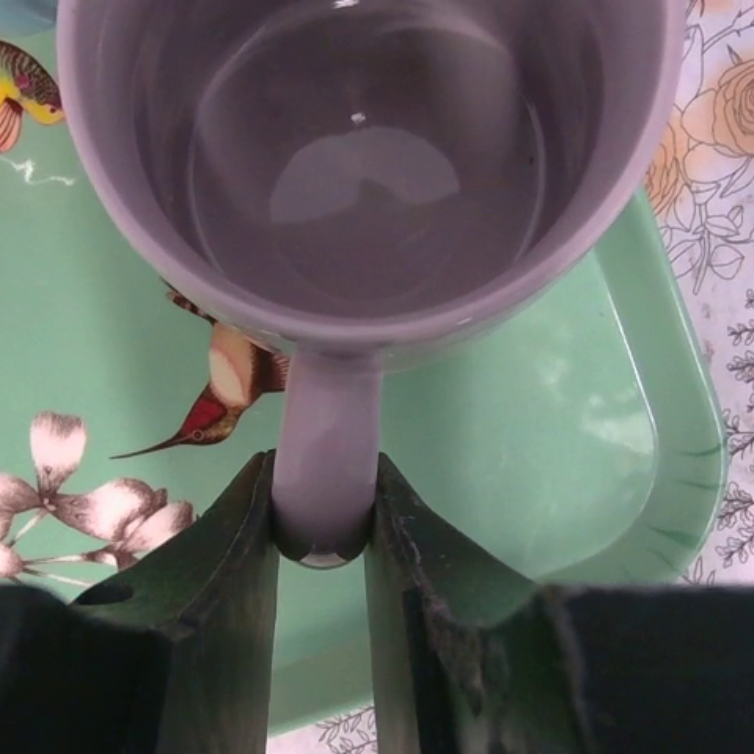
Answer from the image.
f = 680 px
Reading the photo as a north-up map, which of the mug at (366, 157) or the handle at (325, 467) would you reach first when walking in from its southern edge?
A: the mug
B: the handle
B
Sweeping a ruler's edge top-to-bottom across the picture, which object does it meet first, the handle or the mug?
A: the handle
B: the mug
B
